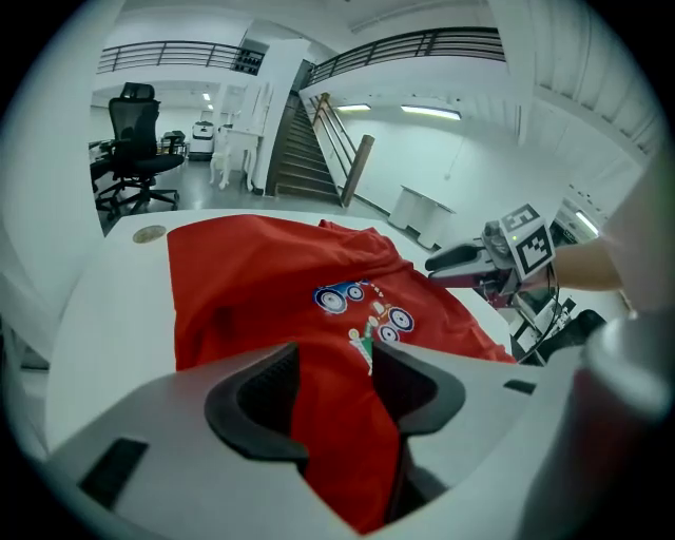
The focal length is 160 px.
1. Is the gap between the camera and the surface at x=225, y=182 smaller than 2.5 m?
Yes
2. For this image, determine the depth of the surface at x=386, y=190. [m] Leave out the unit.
3.5
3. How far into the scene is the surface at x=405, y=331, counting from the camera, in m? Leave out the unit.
0.2
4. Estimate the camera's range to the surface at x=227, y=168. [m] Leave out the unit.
1.6
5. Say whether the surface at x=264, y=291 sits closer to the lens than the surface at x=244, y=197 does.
Yes
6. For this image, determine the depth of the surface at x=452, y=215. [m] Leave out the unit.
2.5
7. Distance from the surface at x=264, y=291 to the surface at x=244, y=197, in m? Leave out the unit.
2.0
